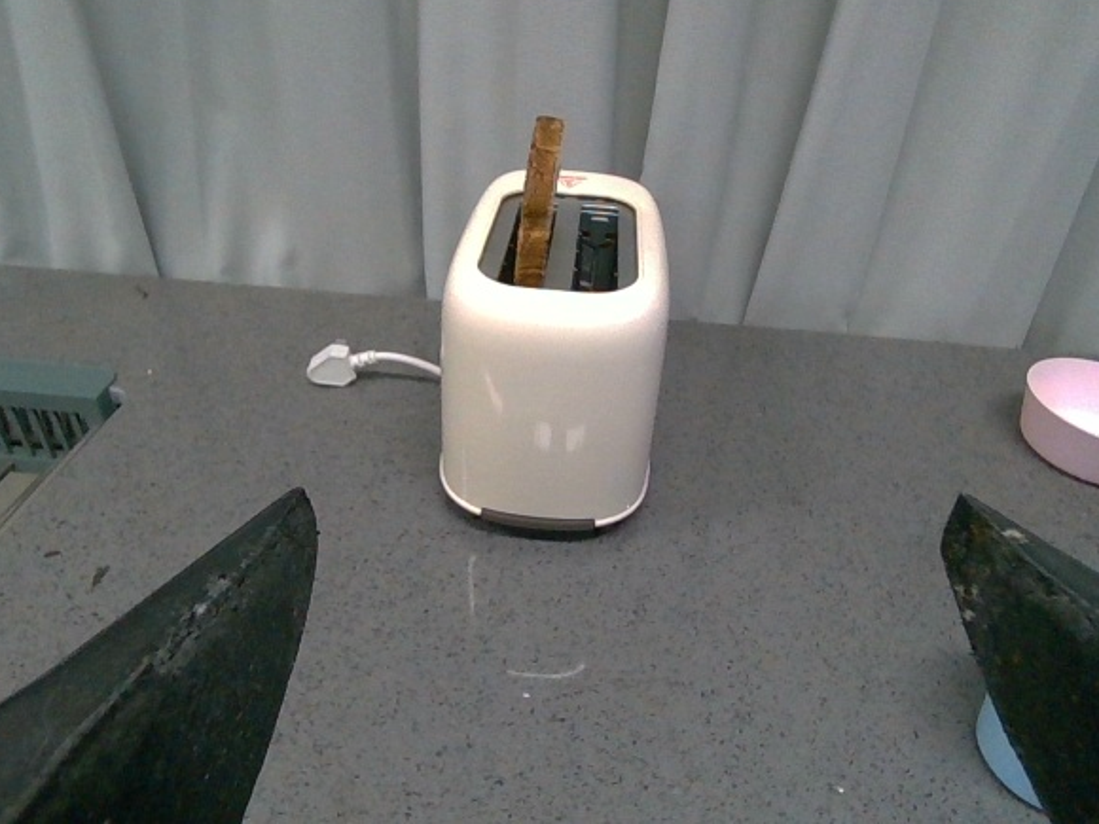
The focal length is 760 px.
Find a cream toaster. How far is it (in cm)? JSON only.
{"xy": [554, 391], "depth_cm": 41.4}
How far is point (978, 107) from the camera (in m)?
0.60
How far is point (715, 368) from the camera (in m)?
0.66
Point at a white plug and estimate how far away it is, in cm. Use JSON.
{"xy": [336, 368], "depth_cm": 60.0}
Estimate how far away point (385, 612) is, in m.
0.42
